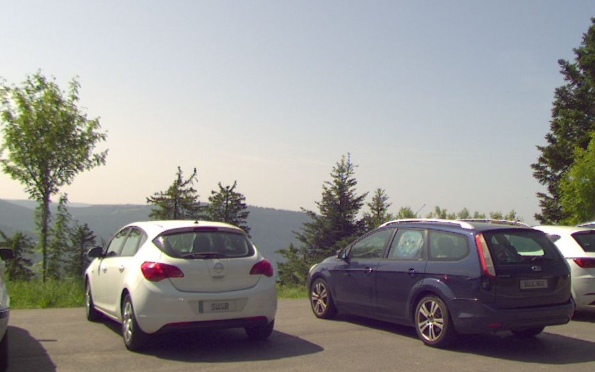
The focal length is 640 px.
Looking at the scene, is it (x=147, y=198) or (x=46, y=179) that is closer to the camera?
(x=46, y=179)

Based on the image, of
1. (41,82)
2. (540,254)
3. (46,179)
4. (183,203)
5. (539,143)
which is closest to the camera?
(540,254)

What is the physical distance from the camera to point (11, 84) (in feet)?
43.4

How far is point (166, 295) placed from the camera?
6.92 m

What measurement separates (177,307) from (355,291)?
296 centimetres

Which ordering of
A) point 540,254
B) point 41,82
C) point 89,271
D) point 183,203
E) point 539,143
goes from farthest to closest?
point 183,203, point 539,143, point 41,82, point 89,271, point 540,254

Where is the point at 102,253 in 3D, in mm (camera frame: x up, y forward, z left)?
(-927, 9031, 2763)

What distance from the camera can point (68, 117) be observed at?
1305cm

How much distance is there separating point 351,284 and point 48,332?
416 cm

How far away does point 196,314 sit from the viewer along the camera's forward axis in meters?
7.02

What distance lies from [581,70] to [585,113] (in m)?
3.08

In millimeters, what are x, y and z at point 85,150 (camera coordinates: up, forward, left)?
(692, 13104, 4329)

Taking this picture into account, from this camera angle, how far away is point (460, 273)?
7.29 m

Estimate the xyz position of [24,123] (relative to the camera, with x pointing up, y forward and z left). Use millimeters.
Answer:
(1232, 13353, 5647)

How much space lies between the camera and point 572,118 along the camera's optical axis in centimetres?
2525

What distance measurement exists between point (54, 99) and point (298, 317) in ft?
23.4

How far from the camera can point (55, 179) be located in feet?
44.0

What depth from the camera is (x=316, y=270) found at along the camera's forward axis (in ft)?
32.8

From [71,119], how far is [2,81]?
1560 millimetres

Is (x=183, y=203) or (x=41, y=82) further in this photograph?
(x=183, y=203)

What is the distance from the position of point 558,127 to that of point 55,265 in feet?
68.9

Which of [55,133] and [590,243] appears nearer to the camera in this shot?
[590,243]

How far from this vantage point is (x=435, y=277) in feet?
24.9
